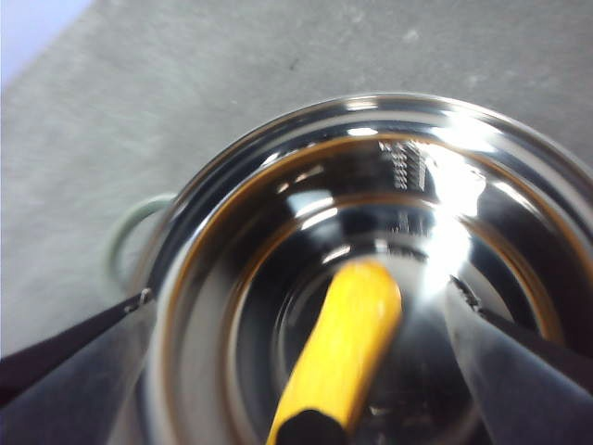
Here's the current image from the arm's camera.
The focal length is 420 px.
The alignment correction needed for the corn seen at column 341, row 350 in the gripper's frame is 2.0 cm to the right and 7.2 cm down.
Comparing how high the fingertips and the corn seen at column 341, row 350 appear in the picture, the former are higher.
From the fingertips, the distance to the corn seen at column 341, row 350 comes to 10.0 cm.
